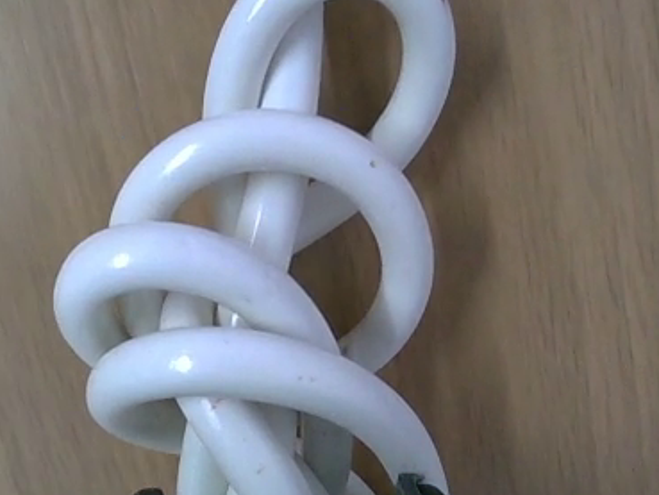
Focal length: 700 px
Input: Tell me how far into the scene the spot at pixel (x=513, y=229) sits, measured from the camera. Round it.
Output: 11 cm
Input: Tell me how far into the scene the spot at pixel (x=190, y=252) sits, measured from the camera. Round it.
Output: 8 cm
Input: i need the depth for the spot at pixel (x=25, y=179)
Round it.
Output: 10 cm
